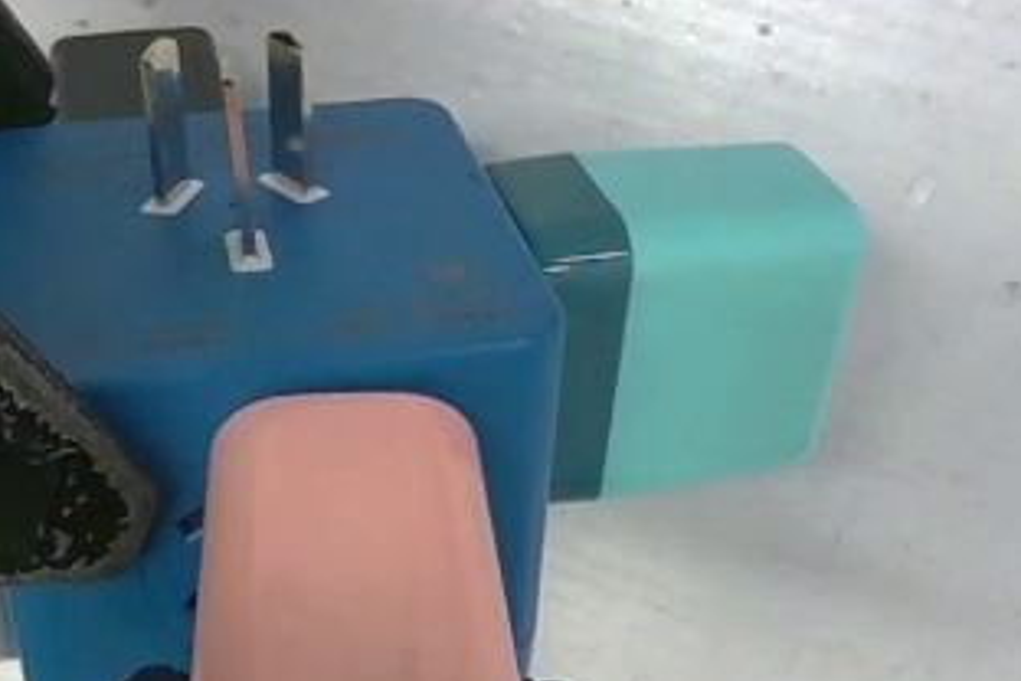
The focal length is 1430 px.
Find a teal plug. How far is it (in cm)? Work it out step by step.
Location: (698, 240)
Endpoints: (669, 149), (721, 476)
Size in pixels = sqrt((721 - 669)^2 + (476 - 149)^2) = 331 px
True size: about 4.1 cm
Distance from the camera = focal length * true size / size in pixels = 1430 * 4.1 / 331 = 17.7 cm
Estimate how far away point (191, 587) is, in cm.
14.9
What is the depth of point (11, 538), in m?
0.131
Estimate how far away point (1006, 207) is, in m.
0.217
